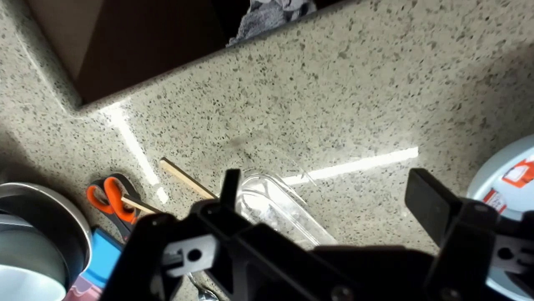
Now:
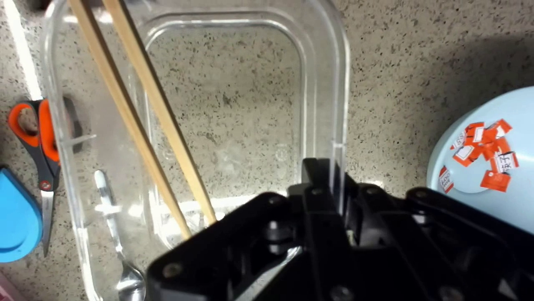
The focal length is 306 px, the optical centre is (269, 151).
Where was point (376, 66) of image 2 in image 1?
[393, 100]
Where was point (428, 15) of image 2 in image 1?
[449, 33]
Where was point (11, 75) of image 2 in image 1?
[79, 162]
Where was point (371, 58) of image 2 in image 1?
[386, 93]
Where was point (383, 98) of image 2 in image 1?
[407, 130]
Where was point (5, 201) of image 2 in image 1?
[105, 251]
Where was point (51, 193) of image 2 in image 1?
hidden
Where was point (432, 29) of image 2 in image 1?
[456, 47]
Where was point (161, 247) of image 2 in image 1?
hidden
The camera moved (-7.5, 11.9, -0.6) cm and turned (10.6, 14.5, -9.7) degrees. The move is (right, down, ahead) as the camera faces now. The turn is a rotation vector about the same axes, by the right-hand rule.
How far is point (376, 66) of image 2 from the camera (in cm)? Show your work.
Match in image 1: (393, 100)
Lens distortion: small
Corrected for the turn = (393, 100) rotated by (-10.6, -14.5, 9.7) degrees = (311, 172)
Shift in y = 172 − 66 = 106 px
Pixels from centre = 172 − 151 = 21 px
Depth = (focal length × move down − pixels from centre × move ahead) ÷ shift = (306 × 11.9 − 21 × (-0.6)) ÷ 106 = (3641.4 − (-12.6)) ÷ 106 = 3654 ÷ 106 = 34.5 cm
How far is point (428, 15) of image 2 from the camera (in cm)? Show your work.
Match in image 1: (449, 33)
Lens distortion: small
Corrected for the turn = (449, 33) rotated by (-10.6, -14.5, 9.7) degrees = (362, 124)
Shift in y = 124 − 15 = 109 px
Pixels from centre = 124 − 151 = -27 px
Depth = (focal length × move down − pixels from centre × move ahead) ÷ shift = (306 × 11.9 − (-27) × (-0.6)) ÷ 109 = (3641.4 − 16.2) ÷ 109 = 3625.2 ÷ 109 = 33.3 cm
